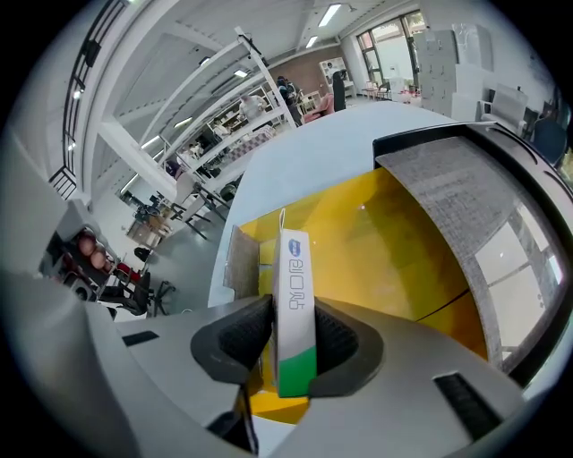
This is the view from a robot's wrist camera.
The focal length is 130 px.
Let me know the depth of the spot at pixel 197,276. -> Around 143.8 centimetres
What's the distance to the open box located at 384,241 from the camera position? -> Around 13.4 centimetres
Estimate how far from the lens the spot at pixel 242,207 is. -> Around 30.7 centimetres
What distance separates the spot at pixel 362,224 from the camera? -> Around 15.6 centimetres
